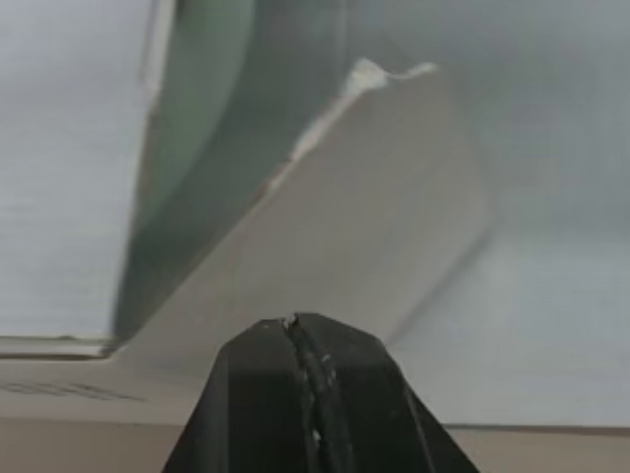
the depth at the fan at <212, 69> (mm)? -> 132 mm.
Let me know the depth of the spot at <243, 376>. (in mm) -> 79 mm.
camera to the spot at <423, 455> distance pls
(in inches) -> 2.8 in.
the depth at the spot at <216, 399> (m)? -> 0.075 m.
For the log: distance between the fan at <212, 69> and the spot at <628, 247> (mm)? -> 94 mm.
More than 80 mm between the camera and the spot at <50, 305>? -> Yes.
